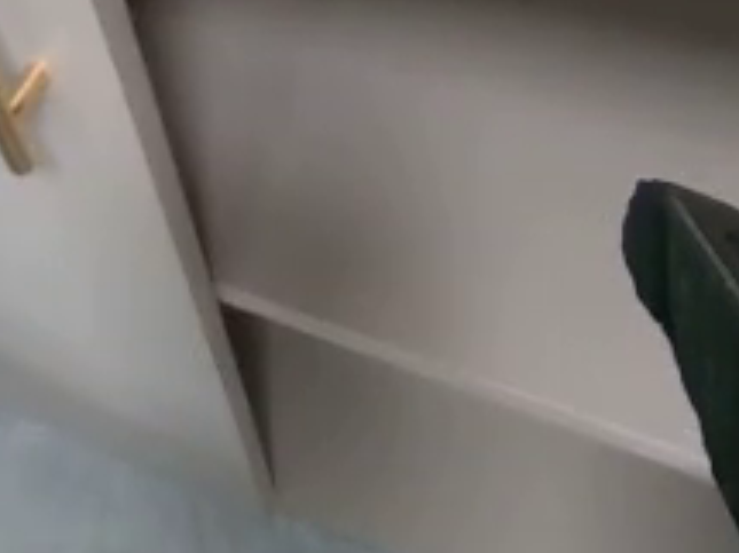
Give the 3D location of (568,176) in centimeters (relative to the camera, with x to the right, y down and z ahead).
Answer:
(9.4, -5.0, 59.0)

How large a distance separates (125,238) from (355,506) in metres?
0.341

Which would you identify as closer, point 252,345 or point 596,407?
point 596,407

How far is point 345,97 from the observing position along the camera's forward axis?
62.2 cm

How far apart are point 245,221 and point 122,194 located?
0.115m

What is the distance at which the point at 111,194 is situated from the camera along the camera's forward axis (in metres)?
0.479

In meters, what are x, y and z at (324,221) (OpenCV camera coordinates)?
(-0.025, -0.028, 0.580)

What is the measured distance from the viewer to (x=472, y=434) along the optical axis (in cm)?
80.6

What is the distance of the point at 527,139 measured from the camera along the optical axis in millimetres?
604

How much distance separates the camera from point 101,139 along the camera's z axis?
17.26 inches

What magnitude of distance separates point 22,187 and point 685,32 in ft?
1.181

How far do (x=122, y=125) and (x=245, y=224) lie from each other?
163mm

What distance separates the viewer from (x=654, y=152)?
595mm

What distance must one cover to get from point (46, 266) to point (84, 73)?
20.8cm

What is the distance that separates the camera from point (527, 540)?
77.2 cm

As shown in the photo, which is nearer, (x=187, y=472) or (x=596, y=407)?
(x=596, y=407)

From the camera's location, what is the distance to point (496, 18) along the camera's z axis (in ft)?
2.129

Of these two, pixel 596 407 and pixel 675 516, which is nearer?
pixel 596 407

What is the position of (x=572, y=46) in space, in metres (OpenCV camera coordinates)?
(0.104, -0.124, 0.636)

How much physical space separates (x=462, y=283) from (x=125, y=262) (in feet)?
0.530

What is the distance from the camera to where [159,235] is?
0.491 m
